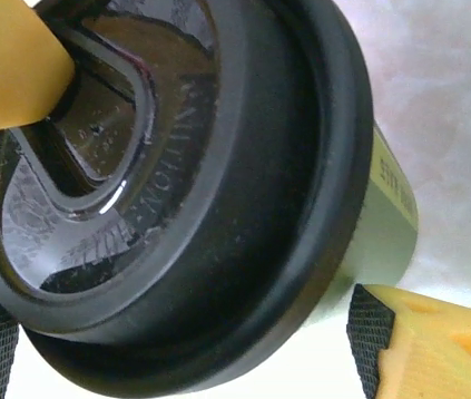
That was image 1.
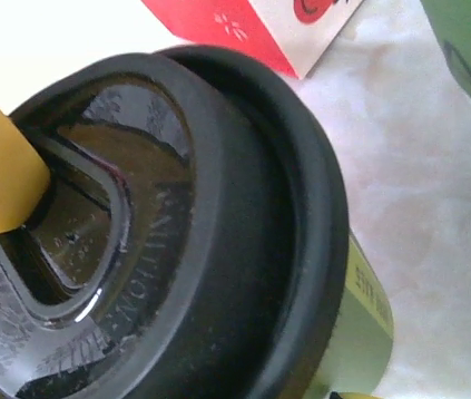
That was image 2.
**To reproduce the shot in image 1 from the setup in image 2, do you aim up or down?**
down

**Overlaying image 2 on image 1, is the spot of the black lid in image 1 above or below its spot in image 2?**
above

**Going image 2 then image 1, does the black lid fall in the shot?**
no

